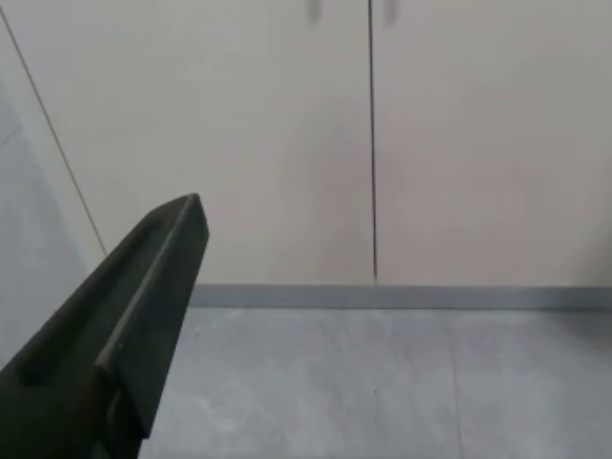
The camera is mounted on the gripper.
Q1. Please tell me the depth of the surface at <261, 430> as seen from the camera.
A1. The depth of the surface at <261, 430> is 83.7 cm.

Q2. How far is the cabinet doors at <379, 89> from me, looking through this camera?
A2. The cabinet doors at <379, 89> appears at a camera distance of 65.4 cm.

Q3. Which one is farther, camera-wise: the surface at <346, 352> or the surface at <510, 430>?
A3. Of the surface at <346, 352> and the surface at <510, 430>, the one with the larger depth is the surface at <346, 352>.

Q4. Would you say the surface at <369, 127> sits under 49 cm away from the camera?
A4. No.

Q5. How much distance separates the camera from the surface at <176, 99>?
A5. From where the picture was taken, the surface at <176, 99> is about 69.1 cm away.

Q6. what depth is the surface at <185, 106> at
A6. In this image, the depth of the surface at <185, 106> is roughly 69.7 cm.

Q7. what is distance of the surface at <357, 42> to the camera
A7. The distance between the lens and the surface at <357, 42> is 61.8 cm.

